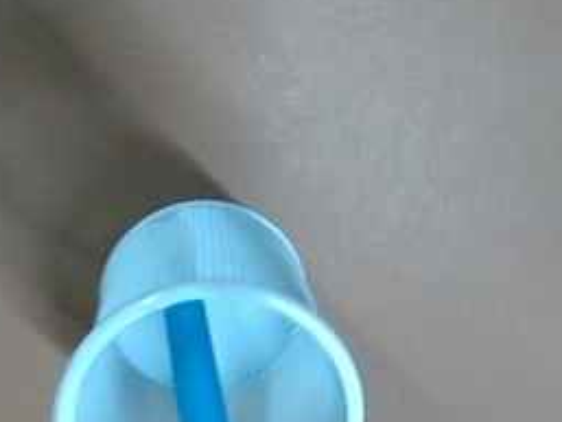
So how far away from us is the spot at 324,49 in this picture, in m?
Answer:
0.313
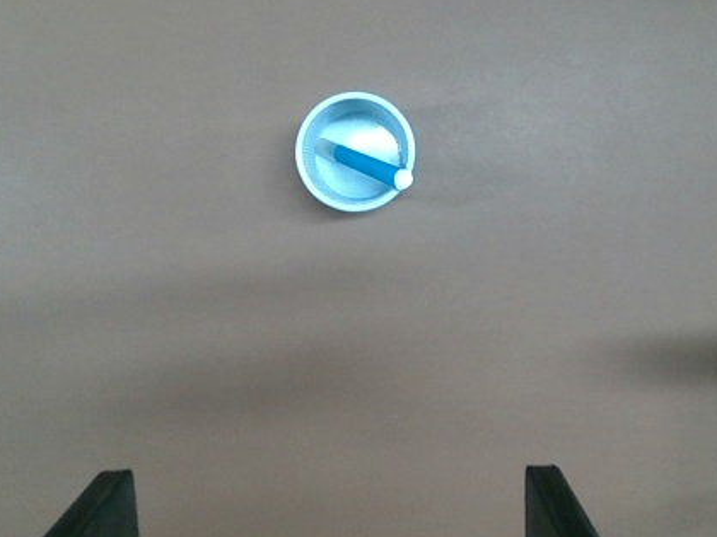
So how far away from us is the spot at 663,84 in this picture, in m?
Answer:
0.565
